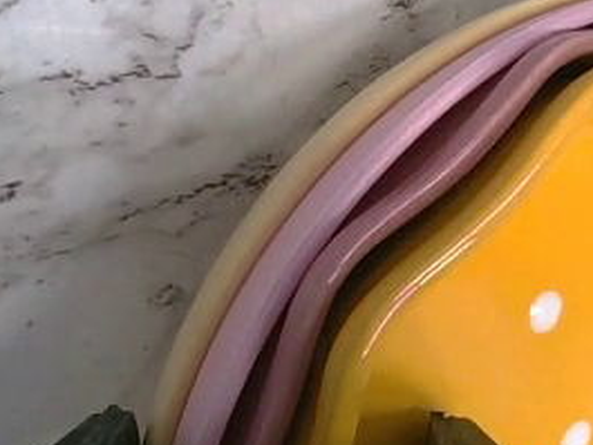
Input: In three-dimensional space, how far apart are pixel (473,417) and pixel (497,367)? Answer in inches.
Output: I'd say 0.4 inches.
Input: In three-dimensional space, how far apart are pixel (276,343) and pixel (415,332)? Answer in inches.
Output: I'd say 1.0 inches.
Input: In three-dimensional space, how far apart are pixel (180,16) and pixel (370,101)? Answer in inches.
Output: I'd say 1.4 inches.
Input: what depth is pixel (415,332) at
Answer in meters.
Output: Roughly 0.140 meters from the viewpoint.
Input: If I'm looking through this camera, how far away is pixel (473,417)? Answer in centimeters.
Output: Pixel (473,417) sits about 15.3 centimeters away.
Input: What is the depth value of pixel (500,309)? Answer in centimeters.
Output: Pixel (500,309) sits about 14.9 centimeters away.
